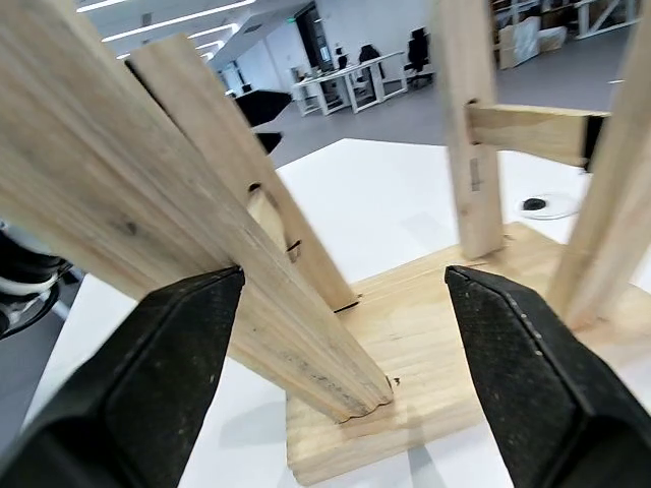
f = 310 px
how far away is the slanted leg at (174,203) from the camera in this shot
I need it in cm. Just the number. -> 8.5
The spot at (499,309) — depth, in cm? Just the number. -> 6.9
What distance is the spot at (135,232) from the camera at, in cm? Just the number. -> 8.6
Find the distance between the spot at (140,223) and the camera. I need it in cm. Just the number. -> 8.5
